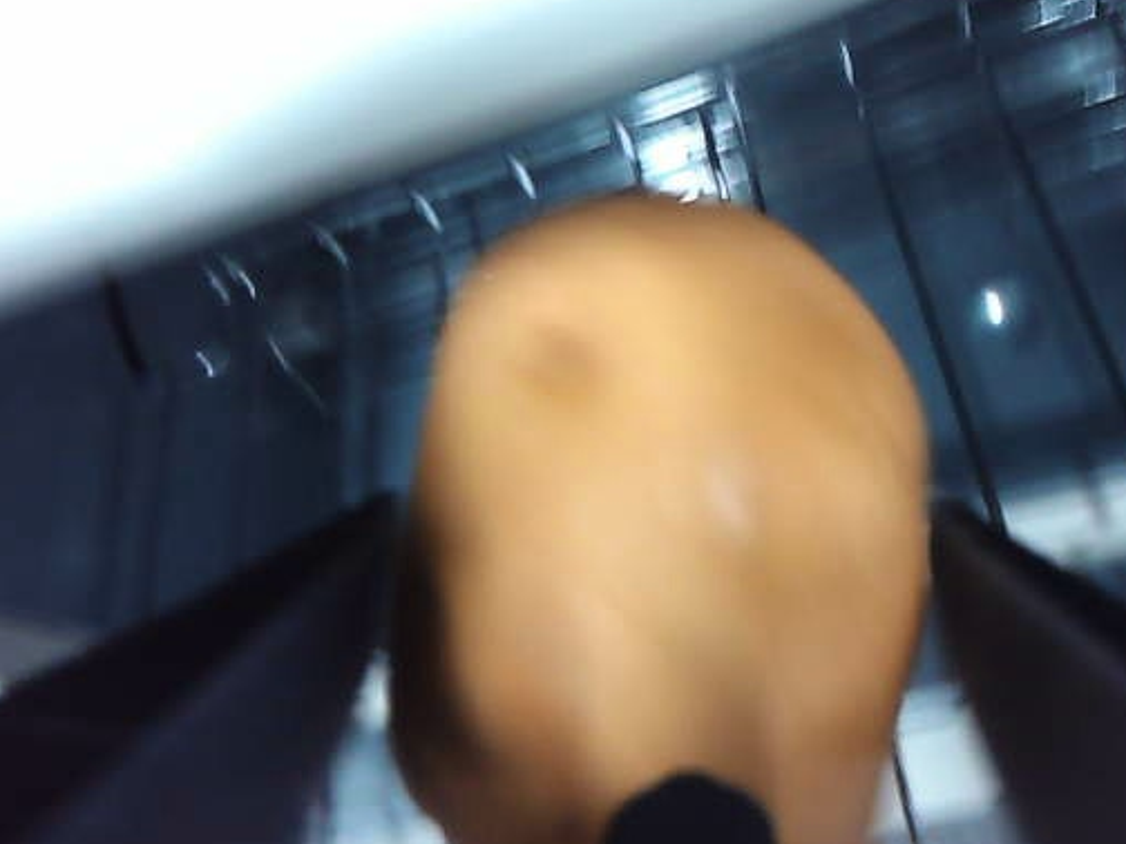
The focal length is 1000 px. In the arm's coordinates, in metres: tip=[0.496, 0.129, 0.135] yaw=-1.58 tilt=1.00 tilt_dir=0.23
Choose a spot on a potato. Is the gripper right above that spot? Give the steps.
Potato: pixel (671, 536)
Spot straight below the gripper: (676, 514)
Error right in the image ~ 0.012 m
Error up in the image ~ -0.018 m
Image right, in the arm's axes = (cos(yaw), sin(yaw)) = (cos(-1.58), sin(-1.58)) = (-0.009, -1.000)
Image up, in the arm's axes = (-sin(yaw), cos(yaw)) = (1.000, -0.009)
Move = error right * image right + error up * image up = 0.012 * (-0.009, -1.000) + (-0.018) * (1.000, -0.009) = (-0.018, -0.012) m
Target = tip + move = (0.496, 0.129) + (-0.018, -0.012) = (0.478, 0.117) m
Length of the move = sqrt((-0.018)**2 + (-0.012)**2) = 0.022 m
Lined up (within 0.02 m)? 0.022 >= 0.02, so no
